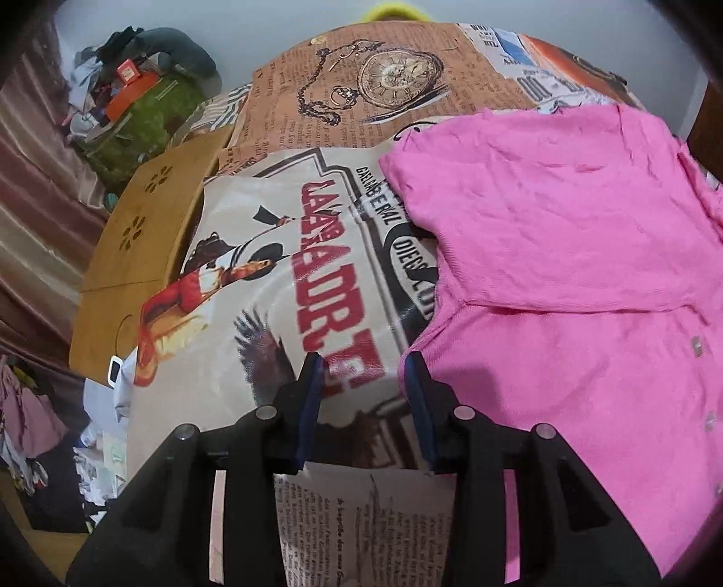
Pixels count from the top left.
Is a newspaper-print cloth in the frame? -> Yes.
Camera-wise, the point at (171,262) or the point at (527,438), which is closer? -> The point at (527,438).
